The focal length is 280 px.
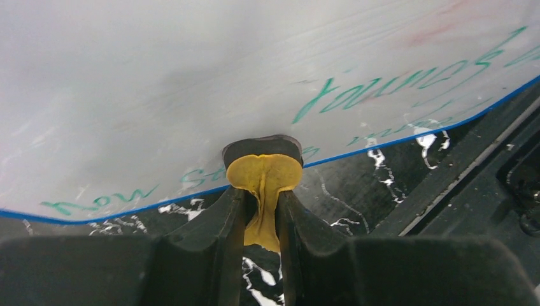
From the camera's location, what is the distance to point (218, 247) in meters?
0.065

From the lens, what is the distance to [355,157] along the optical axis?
0.686ft

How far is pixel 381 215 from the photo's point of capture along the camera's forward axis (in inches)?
8.57

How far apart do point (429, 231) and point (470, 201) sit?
0.044 metres

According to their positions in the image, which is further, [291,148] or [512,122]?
[512,122]

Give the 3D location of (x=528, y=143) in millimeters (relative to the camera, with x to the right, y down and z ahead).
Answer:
(224, -11, 231)

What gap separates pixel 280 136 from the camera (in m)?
0.127

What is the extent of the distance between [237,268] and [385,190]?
15.5cm

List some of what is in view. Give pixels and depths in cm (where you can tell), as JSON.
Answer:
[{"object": "whiteboard", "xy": [191, 83]}, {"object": "yellow eraser", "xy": [264, 175], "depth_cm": 12.2}]

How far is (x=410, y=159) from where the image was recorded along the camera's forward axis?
0.709ft

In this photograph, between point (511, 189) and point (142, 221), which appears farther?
point (511, 189)

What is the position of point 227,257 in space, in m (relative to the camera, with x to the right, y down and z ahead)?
(-0.010, 0.027, 0.073)

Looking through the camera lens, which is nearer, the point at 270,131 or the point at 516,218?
the point at 270,131

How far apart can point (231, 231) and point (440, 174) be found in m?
0.207

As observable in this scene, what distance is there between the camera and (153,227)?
193 mm

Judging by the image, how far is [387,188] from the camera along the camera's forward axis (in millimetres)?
216

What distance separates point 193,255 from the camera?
43mm

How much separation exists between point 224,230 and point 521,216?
281 mm
